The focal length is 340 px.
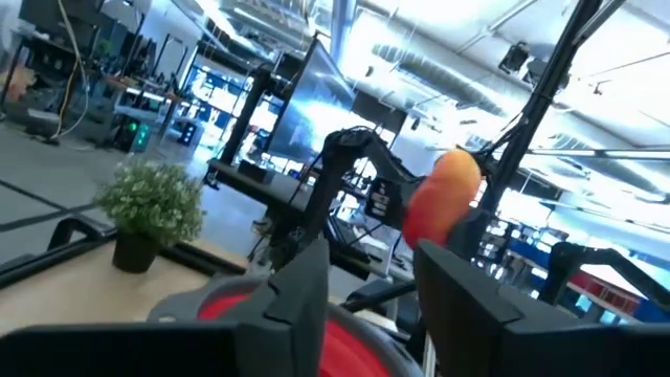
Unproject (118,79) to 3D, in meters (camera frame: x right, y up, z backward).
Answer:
(-2.950, 1.517, -4.517)

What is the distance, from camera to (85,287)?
1.764 feet

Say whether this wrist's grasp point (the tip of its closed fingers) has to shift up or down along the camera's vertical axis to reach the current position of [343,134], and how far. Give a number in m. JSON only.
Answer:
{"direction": "up", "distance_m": 0.141}

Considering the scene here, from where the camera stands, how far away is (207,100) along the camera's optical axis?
5.388m

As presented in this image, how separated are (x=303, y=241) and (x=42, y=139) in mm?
4340

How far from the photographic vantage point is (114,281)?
585 millimetres

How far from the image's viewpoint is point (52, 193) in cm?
265.0

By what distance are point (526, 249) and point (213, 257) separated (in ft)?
16.849

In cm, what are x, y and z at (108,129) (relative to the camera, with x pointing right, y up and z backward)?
(-299.2, 81.3, -437.5)

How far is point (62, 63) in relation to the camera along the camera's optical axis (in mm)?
3830

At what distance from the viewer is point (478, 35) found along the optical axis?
3.660 meters

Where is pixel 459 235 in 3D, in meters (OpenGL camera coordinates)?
(0.131, -0.047, -0.367)

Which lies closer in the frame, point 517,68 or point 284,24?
point 517,68

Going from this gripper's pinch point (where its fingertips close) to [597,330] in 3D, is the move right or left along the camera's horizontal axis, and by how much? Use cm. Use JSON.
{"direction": "right", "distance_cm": 2.0}

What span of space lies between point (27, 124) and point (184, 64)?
227.6 centimetres

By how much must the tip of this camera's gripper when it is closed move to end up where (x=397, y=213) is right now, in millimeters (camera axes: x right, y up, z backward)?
(65, -8, -317)

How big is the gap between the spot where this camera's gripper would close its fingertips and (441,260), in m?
0.027

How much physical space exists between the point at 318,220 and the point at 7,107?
462.1 centimetres

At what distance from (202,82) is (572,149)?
549.9 cm

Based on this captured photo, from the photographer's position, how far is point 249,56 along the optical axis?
5.533 metres

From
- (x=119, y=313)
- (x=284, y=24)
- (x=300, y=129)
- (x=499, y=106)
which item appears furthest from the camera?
(x=284, y=24)

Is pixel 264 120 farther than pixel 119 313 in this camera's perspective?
Yes

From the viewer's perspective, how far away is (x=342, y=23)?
153.49 inches

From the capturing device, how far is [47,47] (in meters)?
3.717

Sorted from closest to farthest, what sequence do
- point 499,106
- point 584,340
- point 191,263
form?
point 584,340
point 191,263
point 499,106

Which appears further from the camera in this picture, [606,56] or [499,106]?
[499,106]

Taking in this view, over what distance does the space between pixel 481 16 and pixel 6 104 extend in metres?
5.062
